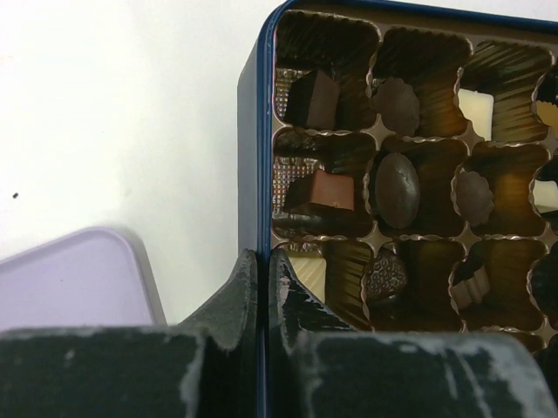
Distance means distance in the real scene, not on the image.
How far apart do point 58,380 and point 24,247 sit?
0.320 metres

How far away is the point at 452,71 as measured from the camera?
167 mm

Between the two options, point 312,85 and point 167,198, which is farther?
point 167,198

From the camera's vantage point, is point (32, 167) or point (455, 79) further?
point (32, 167)

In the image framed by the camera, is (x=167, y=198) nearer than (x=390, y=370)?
No

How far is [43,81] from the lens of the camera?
1.130 ft

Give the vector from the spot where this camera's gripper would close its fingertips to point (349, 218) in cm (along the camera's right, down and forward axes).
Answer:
(3.6, -1.5, 1.7)

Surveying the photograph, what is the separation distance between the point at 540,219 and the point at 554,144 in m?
0.034

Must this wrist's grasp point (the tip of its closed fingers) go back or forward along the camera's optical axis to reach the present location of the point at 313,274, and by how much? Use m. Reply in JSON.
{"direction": "forward", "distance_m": 0.020}

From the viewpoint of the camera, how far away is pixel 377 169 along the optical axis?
0.557 feet

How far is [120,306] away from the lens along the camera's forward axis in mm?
273

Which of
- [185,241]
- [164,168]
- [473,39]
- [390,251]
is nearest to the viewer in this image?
[473,39]

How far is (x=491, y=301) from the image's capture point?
0.605ft

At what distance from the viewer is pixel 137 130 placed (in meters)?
0.322

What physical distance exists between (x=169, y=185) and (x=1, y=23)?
0.264 metres

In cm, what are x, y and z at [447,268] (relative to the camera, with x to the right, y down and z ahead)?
(7.5, 2.7, 16.9)

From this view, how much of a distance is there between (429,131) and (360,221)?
57mm

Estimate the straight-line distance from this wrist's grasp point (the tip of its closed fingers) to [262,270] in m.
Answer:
0.023

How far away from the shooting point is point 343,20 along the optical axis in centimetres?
14.8

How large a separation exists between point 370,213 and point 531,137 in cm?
8.8

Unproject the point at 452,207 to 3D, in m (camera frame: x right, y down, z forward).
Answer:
(0.077, -0.001, 0.168)

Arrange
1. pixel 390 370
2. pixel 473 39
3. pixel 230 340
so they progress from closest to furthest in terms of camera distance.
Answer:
pixel 390 370, pixel 230 340, pixel 473 39

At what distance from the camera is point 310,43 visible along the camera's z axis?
16.1 cm

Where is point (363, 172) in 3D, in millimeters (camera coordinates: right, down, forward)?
(36, -15, 161)

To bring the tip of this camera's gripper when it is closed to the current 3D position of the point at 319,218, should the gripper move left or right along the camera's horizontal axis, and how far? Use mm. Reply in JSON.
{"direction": "right", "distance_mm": 24}

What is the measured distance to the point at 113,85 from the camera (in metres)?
0.338

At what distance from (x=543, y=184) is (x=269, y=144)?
144 millimetres
